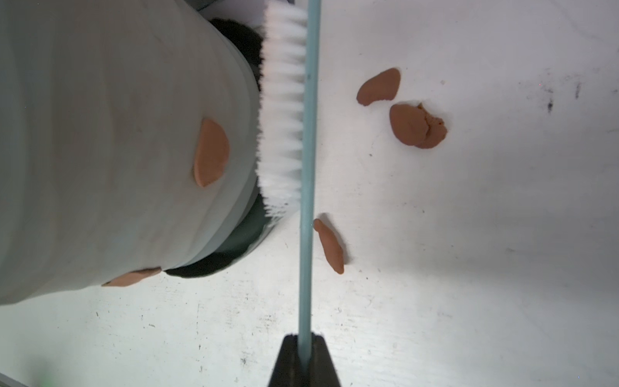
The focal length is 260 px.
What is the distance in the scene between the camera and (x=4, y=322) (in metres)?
0.382

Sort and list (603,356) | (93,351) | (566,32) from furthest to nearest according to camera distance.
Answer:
(93,351) > (566,32) > (603,356)

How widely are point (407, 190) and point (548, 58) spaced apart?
10.8cm

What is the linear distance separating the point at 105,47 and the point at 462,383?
0.814ft

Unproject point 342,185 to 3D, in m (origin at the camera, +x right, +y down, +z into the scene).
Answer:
(0.025, -0.005, 0.201)

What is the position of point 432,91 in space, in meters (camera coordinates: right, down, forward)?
(0.084, -0.065, 0.186)

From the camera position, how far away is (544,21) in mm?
171

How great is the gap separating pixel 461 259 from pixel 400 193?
0.175 feet

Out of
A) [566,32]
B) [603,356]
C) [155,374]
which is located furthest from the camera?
[155,374]

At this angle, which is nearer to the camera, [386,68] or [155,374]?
[386,68]

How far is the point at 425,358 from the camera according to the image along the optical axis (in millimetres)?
169

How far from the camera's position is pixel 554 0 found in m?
0.170

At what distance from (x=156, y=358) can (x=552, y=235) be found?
34.3cm

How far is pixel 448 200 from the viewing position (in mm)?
175

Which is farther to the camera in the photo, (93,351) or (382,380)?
(93,351)

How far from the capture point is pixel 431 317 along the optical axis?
0.171 m

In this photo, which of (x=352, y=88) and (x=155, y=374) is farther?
(x=155, y=374)

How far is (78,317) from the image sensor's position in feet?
1.017

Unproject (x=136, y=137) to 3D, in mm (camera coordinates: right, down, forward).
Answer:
(-79, -24, 115)

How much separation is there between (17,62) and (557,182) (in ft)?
0.817

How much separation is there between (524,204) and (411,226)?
0.063m

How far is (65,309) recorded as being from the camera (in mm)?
322

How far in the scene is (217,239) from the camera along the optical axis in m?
0.198
